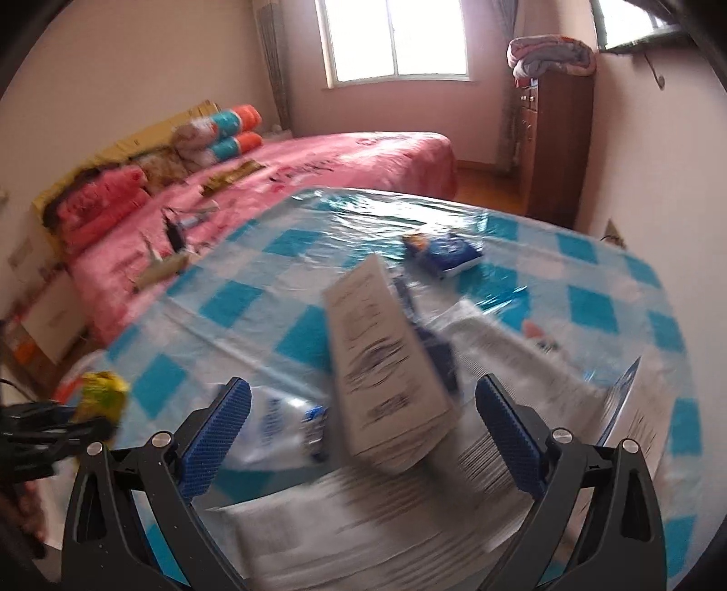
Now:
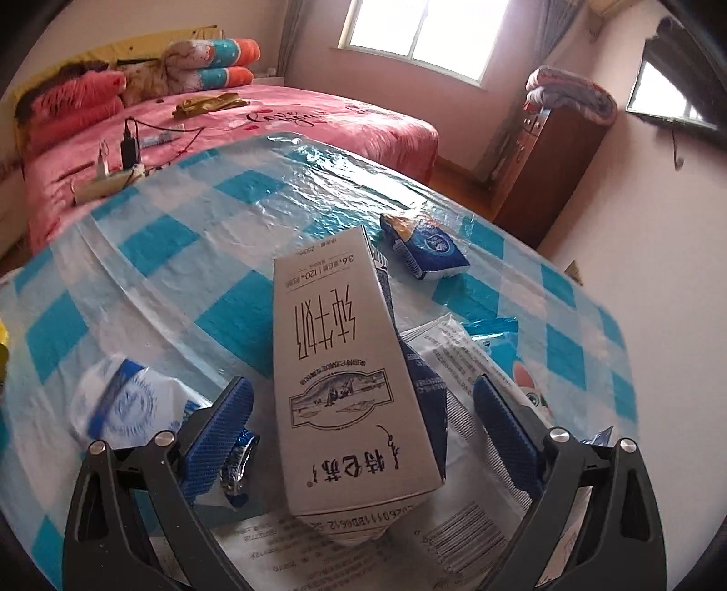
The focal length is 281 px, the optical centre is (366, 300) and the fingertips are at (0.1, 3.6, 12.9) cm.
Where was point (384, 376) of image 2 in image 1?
[403, 343]
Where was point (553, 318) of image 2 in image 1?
[574, 278]
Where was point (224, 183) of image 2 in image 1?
[270, 245]
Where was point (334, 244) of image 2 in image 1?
[363, 270]
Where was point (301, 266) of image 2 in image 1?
[344, 291]
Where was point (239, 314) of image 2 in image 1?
[306, 337]
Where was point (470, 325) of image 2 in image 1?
[486, 303]
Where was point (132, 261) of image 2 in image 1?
[214, 320]
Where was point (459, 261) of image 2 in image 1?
[472, 254]
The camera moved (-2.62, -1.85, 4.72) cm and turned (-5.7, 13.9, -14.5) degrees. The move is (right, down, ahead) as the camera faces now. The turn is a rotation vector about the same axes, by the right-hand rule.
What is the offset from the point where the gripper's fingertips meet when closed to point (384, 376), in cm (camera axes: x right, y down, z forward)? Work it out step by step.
Same point in image 1: (403, 343)
Lens distortion: small
Without the rotation = (403, 343) rotated by (5.7, -13.9, 14.5) degrees = (327, 314)
Parallax in y = 314 - 376 = -62 px
Pixels from centre = 314 - 300 = 14 px
Depth = (focal length × move down - pixels from centre × move ahead) / parallax = (281 × (-1.85) - 14 × 4.72) / (-62) = (-519.85 - 66.08) / (-62) = -585.93 / (-62) = 9.5 cm
Right of the camera = (x - centre x) × depth / focal length = (384 - 366) × 9.5 / 281 = 0.6 cm
Down from the camera = (y - centre y) × depth / focal length = (376 - 300) × 9.5 / 281 = 2.6 cm
From the fingertips = (right, down, depth) - fingertips = (0.6, 2.6, 9.5) - (0.1, 3.6, 12.9) = (0.5, -1.0, -3.4) cm
Would closing now pinch that exact spot? no
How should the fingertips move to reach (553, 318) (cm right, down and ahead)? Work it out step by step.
Same point in image 1: (574, 278)
Lens distortion: too large to triangulate
Depth by eye ≈ 23.3 cm
Right of the camera ≈ 18.5 cm
Down from the camera ≈ 1.8 cm
From the fingertips = (right, down, depth) - fingertips = (18.5, 1.8, 23.3) - (0.1, 3.6, 12.9) = (18.4, -1.8, 10.4) cm
Would closing now pinch that exact spot? no
